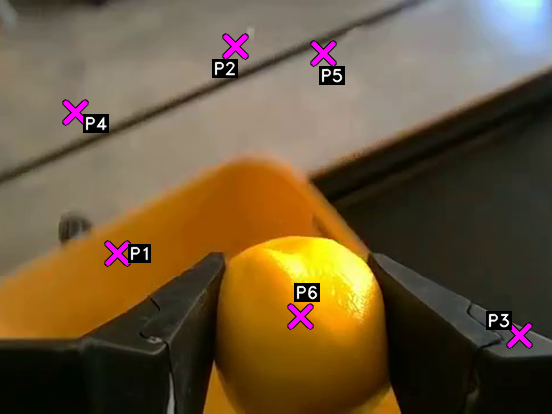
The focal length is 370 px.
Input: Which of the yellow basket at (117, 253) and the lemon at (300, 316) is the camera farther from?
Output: In this photo, of the yellow basket at (117, 253) and the lemon at (300, 316), the more distant one is the yellow basket.
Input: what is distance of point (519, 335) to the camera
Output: Point (519, 335) sits 0.06 m from the camera.
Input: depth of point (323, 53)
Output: The camera sees point (323, 53) at a depth of 1.66 m.
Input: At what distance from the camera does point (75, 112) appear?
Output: In this image, the depth of point (75, 112) is roughly 1.65 m.
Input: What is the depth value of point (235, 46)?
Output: The depth of point (235, 46) is 1.77 m.
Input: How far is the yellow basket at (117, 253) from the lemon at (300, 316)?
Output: The distance separating the yellow basket at (117, 253) and the lemon at (300, 316) is roughly 0.15 m.
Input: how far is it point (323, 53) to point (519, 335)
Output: The distance of point (323, 53) from point (519, 335) is about 1.75 m.
